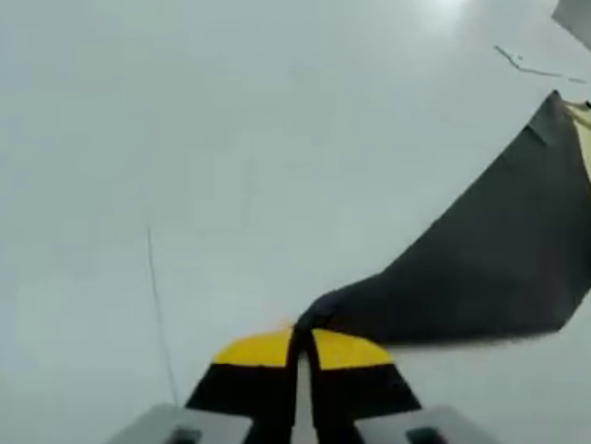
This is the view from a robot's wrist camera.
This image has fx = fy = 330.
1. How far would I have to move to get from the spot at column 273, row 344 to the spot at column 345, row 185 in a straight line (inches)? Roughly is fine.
~4 in.
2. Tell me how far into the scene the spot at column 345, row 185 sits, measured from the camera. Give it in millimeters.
~188 mm.
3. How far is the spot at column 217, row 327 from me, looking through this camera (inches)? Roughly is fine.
~5 in.
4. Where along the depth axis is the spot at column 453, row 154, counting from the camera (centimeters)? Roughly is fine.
~22 cm.
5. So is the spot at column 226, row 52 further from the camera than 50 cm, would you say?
No.
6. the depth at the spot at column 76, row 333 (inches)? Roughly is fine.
~5 in.
